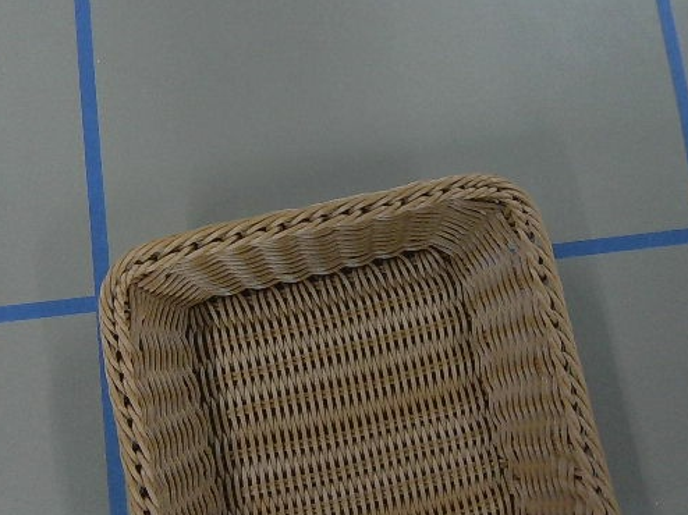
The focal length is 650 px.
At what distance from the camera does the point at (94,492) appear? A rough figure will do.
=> Roughly 39 centimetres.
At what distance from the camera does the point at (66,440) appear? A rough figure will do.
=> Roughly 39 centimetres.
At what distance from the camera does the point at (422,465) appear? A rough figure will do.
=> Roughly 40 centimetres.
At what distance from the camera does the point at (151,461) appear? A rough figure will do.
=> Roughly 33 centimetres.
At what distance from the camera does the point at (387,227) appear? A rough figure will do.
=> Roughly 37 centimetres.
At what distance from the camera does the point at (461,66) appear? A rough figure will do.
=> Roughly 44 centimetres.
